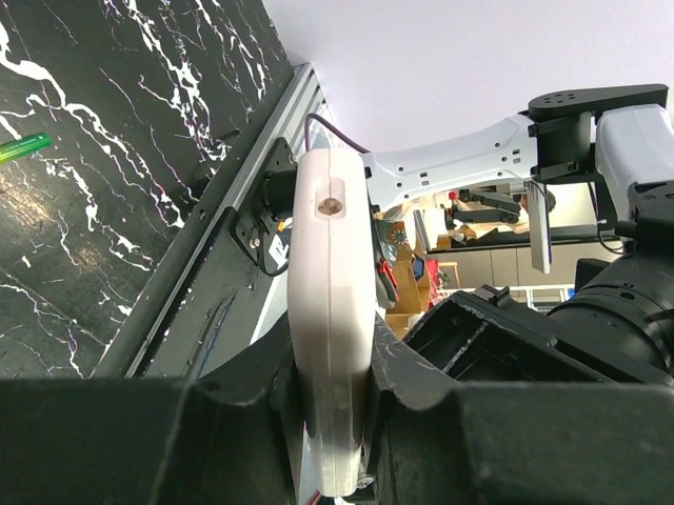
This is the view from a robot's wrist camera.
In this photo, of the spot at (15, 221) and the spot at (149, 125), the more distant one is the spot at (149, 125).
The distance from the camera to the spot at (191, 22) exceeds that to the spot at (340, 444) by 347 millimetres.
From where the picture was taken, the spot at (261, 32) is about 588 millimetres away.
The actual distance between the spot at (261, 32) and the spot at (149, 125) is close to 294 millimetres.
Relative to the camera, the spot at (178, 266) sits at a depth of 414 millimetres.
The distance separating the spot at (178, 266) and the spot at (191, 22) is roughly 272 millimetres.
The actual distance between the spot at (15, 221) and the spot at (340, 444) is close to 285 millimetres.
The distance from the camera to the spot at (522, 270) is 4733 millimetres.
